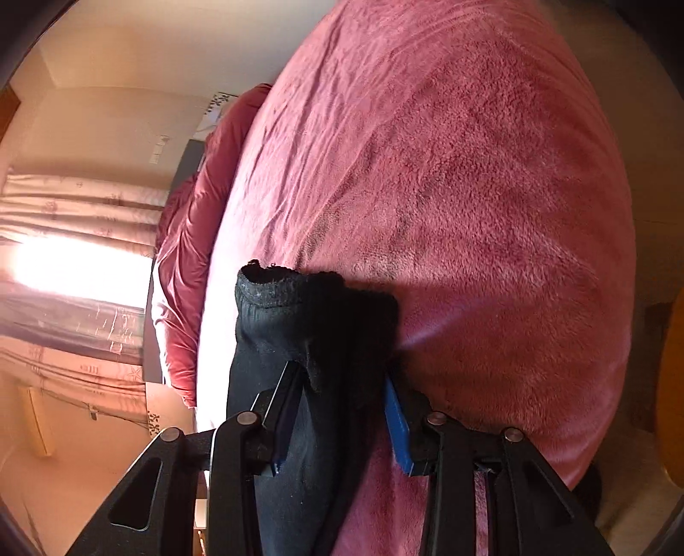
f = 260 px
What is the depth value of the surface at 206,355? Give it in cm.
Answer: 66.5 cm.
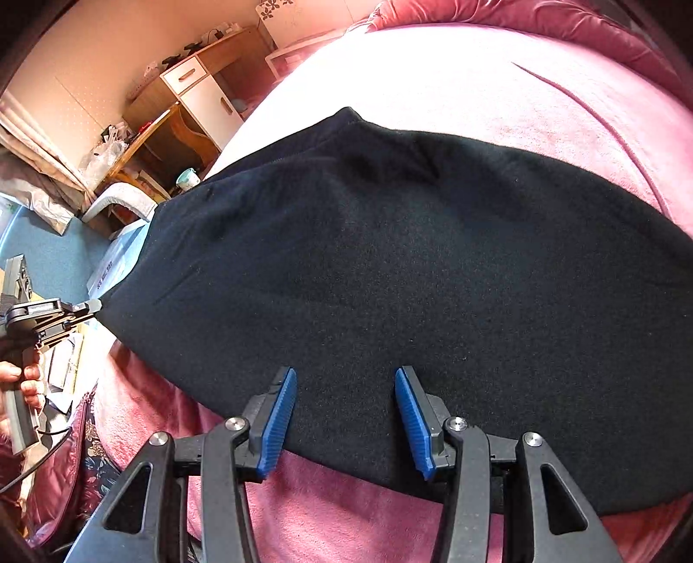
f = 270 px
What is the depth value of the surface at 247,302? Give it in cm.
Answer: 15.4 cm.
